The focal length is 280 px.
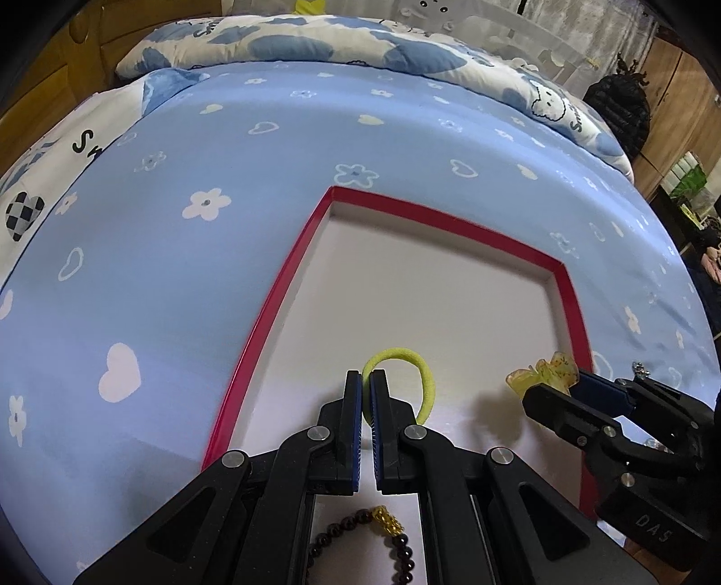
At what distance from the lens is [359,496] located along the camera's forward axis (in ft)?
0.37

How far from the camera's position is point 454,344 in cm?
16.9

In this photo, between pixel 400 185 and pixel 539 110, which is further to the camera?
pixel 539 110

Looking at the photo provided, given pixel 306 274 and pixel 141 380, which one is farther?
pixel 306 274

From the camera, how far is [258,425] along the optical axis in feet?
0.41

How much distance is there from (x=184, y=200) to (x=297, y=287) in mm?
145

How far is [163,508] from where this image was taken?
41 millimetres

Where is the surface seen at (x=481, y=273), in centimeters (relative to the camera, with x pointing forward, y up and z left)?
(20.5, 2.7, -9.2)

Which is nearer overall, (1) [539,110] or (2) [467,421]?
(2) [467,421]

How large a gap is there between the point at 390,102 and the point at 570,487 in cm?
54.0

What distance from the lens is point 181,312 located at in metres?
0.15

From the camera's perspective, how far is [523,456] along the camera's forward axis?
0.438 ft

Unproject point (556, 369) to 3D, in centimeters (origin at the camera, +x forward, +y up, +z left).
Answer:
(12.6, -3.4, -10.7)

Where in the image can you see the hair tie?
(405,365)

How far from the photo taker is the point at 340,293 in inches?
6.87

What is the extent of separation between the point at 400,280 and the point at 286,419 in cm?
11.4

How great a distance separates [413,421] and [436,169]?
275 mm

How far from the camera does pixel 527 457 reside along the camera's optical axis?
5.24 inches

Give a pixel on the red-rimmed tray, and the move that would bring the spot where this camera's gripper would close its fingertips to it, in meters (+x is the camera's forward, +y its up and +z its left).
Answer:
(270, 306), offset (0.007, 0.036, 0.048)
